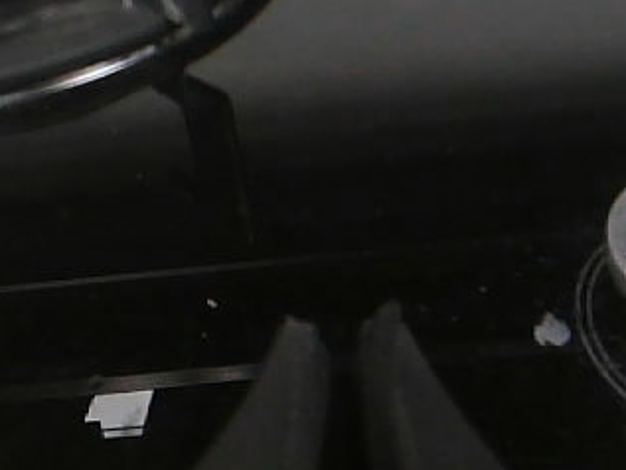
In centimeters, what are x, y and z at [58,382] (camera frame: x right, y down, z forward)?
(-4.4, 2.5, 17.7)

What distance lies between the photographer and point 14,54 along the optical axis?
0.811 ft

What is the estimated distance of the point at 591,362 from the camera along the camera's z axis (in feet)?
0.524

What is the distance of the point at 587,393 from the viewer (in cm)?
15.5

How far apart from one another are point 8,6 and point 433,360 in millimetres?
170

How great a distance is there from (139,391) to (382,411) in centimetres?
8.7

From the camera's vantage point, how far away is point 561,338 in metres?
0.164

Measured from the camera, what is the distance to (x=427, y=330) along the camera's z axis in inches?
6.71

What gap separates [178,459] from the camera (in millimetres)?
159

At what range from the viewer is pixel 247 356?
17.3 centimetres

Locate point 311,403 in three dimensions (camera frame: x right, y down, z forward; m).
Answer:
(0.000, 0.016, 0.094)

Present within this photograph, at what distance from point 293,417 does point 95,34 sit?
0.601 feet

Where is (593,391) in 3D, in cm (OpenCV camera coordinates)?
(4.4, 2.4, 15.5)

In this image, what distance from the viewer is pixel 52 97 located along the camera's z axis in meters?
0.248

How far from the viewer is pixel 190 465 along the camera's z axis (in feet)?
0.515
